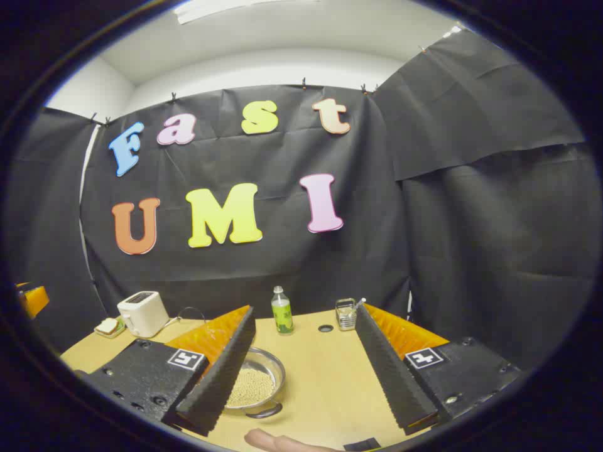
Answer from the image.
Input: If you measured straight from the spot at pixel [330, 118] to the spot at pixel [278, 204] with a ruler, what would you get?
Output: approx. 69.0 centimetres
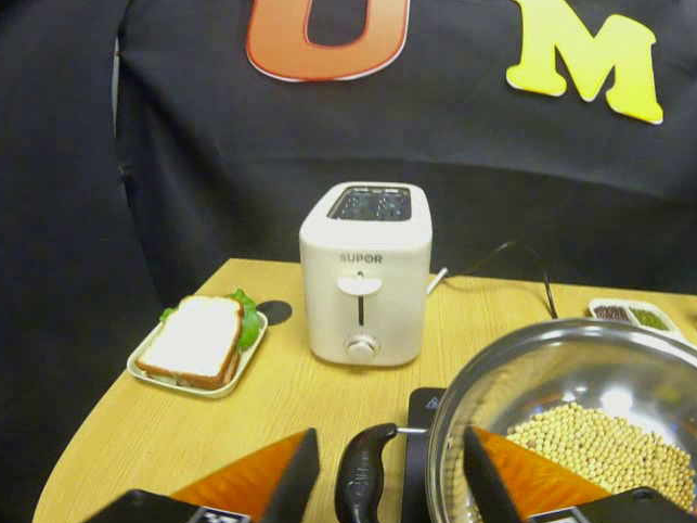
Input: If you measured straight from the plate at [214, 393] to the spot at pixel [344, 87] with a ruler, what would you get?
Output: approx. 56.5 centimetres
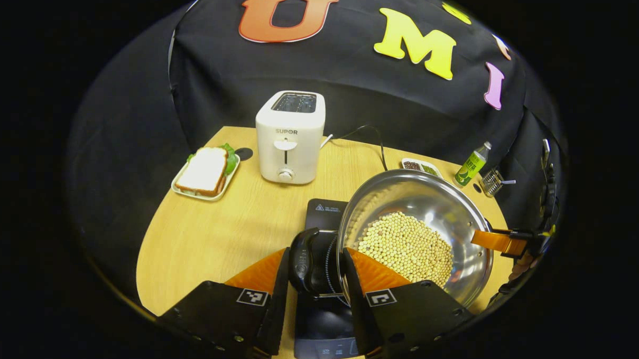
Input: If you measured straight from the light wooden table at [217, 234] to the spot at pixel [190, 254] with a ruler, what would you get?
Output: approx. 7.1 centimetres
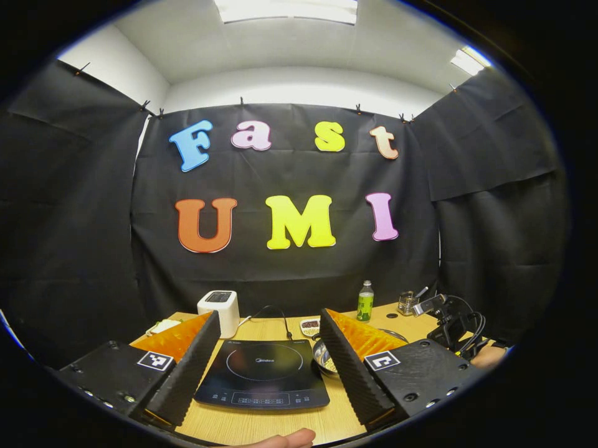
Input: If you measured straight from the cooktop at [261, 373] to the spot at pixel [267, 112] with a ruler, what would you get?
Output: approx. 149.7 centimetres
